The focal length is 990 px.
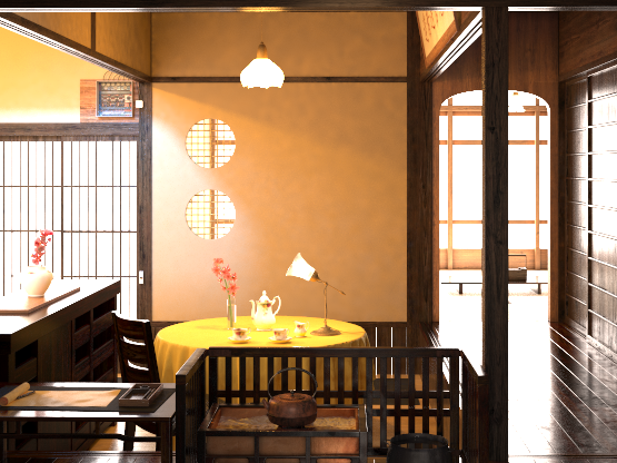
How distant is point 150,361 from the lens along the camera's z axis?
504cm

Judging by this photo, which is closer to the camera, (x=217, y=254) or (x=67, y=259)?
(x=217, y=254)

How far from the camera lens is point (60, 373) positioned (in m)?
5.44

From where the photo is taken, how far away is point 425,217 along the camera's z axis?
27.0 feet

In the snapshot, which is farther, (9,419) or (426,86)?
(426,86)

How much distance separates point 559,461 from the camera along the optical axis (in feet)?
14.4

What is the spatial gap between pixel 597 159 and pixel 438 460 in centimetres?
371

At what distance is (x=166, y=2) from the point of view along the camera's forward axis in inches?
171

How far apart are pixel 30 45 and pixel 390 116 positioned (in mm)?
3093

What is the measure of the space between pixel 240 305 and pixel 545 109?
18.6 feet

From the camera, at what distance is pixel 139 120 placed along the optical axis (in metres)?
8.27

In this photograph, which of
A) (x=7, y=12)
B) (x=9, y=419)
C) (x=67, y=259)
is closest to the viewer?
(x=9, y=419)

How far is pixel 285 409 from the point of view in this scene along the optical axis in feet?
12.7

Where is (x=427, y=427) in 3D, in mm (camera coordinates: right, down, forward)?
(523, 858, 4382)

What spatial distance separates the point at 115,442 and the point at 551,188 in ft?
13.4

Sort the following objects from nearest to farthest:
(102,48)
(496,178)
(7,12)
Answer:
(496,178) < (7,12) < (102,48)

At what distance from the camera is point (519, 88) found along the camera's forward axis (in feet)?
26.7

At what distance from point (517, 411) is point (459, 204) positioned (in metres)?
11.5

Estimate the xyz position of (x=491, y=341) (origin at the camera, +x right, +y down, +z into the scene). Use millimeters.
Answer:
(811, 482, 4380)

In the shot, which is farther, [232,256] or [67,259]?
[67,259]

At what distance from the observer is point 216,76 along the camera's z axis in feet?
27.0

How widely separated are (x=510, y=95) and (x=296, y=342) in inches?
459

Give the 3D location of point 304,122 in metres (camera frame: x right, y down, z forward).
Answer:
(-0.04, -0.91, 8.22)
